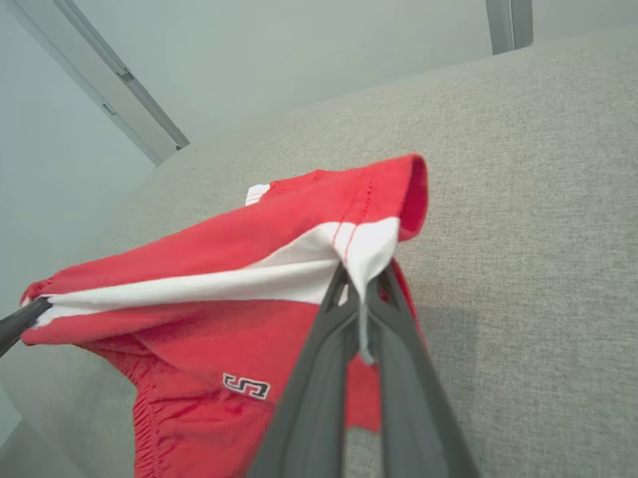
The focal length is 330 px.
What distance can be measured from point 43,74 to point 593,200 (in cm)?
115.4

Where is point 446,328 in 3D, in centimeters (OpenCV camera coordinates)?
(6.5, 4.5, 16.1)

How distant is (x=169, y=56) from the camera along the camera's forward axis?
90.0 cm

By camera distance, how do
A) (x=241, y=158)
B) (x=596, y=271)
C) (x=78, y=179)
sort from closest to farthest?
(x=596, y=271) < (x=241, y=158) < (x=78, y=179)

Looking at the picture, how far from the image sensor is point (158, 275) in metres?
0.182

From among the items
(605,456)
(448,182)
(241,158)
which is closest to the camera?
(605,456)

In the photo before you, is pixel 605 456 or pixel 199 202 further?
pixel 199 202

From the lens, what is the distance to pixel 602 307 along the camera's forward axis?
0.431 ft

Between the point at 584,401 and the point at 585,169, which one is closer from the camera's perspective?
the point at 584,401

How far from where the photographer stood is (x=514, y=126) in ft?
0.737

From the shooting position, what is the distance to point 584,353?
0.414ft

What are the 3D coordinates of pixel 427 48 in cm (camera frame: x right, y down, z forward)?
(21.5, -38.0, 62.9)

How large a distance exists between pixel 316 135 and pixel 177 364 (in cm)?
27.1

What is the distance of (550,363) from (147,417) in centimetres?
21.6

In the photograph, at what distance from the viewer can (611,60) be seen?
9.03 inches

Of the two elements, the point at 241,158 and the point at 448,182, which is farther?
the point at 241,158

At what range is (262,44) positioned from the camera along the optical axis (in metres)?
0.766

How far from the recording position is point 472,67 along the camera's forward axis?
33.0cm

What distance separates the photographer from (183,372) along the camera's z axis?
7.99 inches

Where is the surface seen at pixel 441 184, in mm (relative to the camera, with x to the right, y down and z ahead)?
(85, -38, 221)

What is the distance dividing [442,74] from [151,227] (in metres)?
0.389

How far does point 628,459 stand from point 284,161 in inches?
13.31

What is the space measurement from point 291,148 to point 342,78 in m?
0.470
